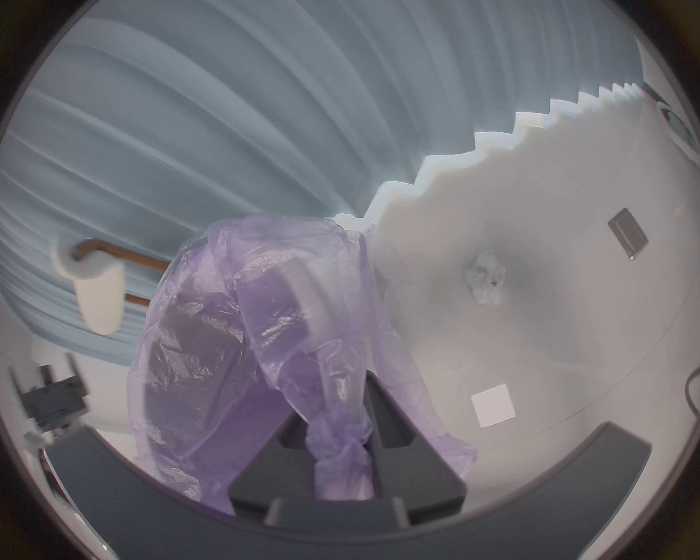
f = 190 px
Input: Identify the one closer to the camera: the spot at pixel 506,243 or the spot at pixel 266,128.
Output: Depth-wise, of the spot at pixel 506,243 and the spot at pixel 266,128, the nearer is the spot at pixel 266,128.
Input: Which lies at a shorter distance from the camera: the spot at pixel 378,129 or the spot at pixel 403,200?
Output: Comparing how far the spot at pixel 378,129 and the spot at pixel 403,200 are from the camera, the nearer is the spot at pixel 378,129.
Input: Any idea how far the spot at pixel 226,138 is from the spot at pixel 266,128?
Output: Taking depth into account, the spot at pixel 226,138 and the spot at pixel 266,128 are 13.5 cm apart.
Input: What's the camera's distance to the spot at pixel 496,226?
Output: From the look of it, the spot at pixel 496,226 is 39.8 cm from the camera.
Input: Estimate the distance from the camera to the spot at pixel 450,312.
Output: From the lens, the spot at pixel 450,312 is about 41.9 cm away.
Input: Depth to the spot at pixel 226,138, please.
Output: The spot at pixel 226,138 appears at a camera distance of 35.0 cm.
